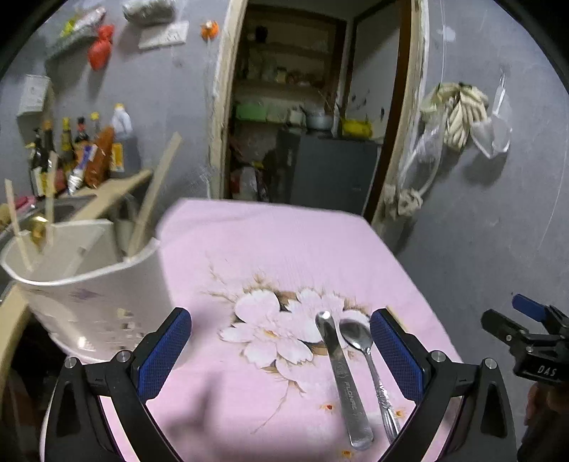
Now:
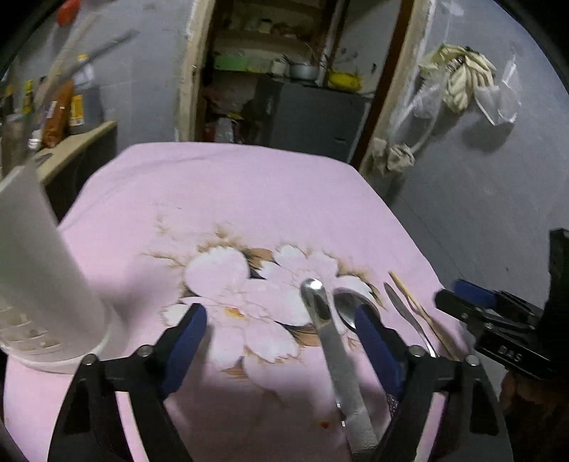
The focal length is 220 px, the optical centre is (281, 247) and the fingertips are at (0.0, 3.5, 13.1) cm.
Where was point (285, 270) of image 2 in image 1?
[305, 306]
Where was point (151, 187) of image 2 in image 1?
[201, 242]
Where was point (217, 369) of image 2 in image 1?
[258, 367]
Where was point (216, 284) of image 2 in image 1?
[257, 314]
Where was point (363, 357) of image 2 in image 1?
[358, 364]
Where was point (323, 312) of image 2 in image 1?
[331, 334]
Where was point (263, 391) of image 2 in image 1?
[288, 381]
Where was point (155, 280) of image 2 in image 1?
[213, 311]
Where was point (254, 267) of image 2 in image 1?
[283, 304]
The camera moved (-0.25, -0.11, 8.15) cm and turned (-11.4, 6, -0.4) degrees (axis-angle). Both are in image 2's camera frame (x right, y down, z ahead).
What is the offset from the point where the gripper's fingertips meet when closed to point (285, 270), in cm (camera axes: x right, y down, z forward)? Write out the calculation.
In image 1: (305, 306)
Lens distortion: small
With the camera's turn undone = (305, 306) rotated by (11.4, -6, 0.4) degrees = (281, 261)
Shift in y = 261 - 270 = -9 px, too small to triangulate
Estimated depth ≈ 18.6 cm
Right of the camera = (x - centre x) × depth / focal length = (285 - 281) × 18.6 / 220 = 0.3 cm
Down from the camera = (y - centre y) × depth / focal length = (270 - 247) × 18.6 / 220 = 1.9 cm
Offset = (right, down, depth) - fingertips = (0.3, 1.9, 18.6) - (0.0, 3.5, 13.1) = (0.3, -1.6, 5.5) cm
Would closing now pinch that exact spot? no
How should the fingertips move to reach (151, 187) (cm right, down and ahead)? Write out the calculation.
In image 1: (201, 242)
Lens distortion: too large to triangulate
Estimated depth ≈ 22.1 cm
Right of the camera ≈ -15.4 cm
Down from the camera ≈ -7.2 cm
Offset = (right, down, depth) - fingertips = (-15.4, -7.2, 22.1) - (0.0, 3.5, 13.1) = (-15.4, -10.7, 9.0) cm
Would closing now pinch that exact spot? no
